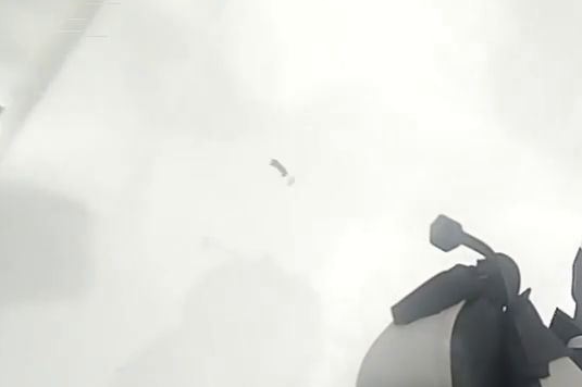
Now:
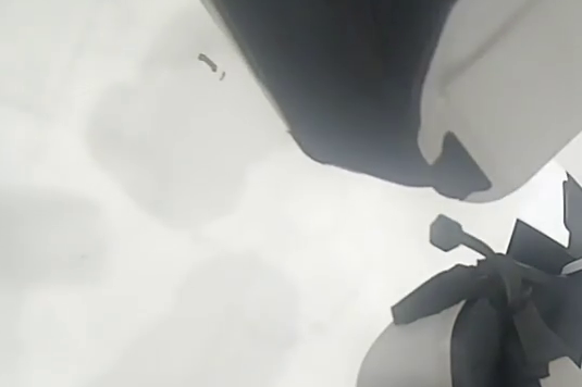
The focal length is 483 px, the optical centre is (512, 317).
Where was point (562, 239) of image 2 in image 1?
[570, 311]
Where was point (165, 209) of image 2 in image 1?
[215, 315]
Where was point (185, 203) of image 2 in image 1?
[235, 309]
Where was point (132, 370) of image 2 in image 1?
out of view
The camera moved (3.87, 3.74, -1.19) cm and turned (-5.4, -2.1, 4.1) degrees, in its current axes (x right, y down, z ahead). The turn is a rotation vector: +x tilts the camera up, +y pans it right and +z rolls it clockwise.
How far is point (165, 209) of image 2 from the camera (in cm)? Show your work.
Same point in image 1: (215, 315)
Lens distortion: small
Without the rotation = (215, 315) rotated by (5.4, 2.1, -4.1) degrees = (237, 290)
Shift in y = 290 - 209 = 81 px
Pixels from centre = 290 - 317 = -27 px
Depth = (focal length * move down - pixels from centre * move ahead) / shift = (483 * 3.74 - (-27) * (-1.19)) / 81 = (1806.42 - 32.13) / 81 = 1774.29 / 81 = 21.9 cm
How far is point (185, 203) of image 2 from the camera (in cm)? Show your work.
Same point in image 1: (235, 309)
Lens distortion: small
Without the rotation = (235, 309) rotated by (5.4, 2.1, -4.1) degrees = (256, 283)
Shift in y = 283 - 203 = 80 px
Pixels from centre = 283 - 317 = -34 px
Depth = (focal length * move down - pixels from centre * move ahead) / shift = (483 * 3.74 - (-34) * (-1.19)) / 80 = (1806.42 - 40.46) / 80 = 1765.96 / 80 = 22.1 cm
